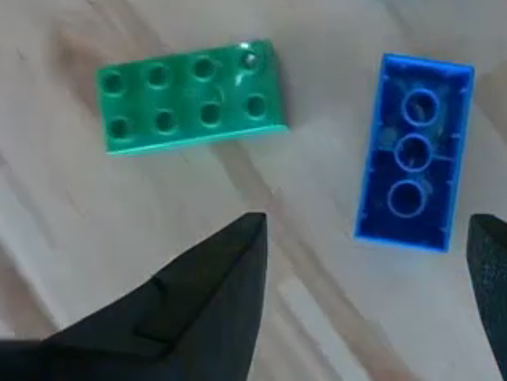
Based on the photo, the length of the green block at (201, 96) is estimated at 6.3 cm.
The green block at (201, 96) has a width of 3.2 cm.
